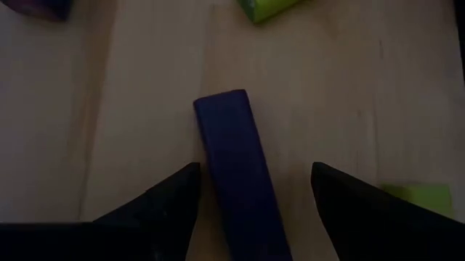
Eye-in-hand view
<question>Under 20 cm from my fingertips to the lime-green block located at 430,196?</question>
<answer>yes</answer>
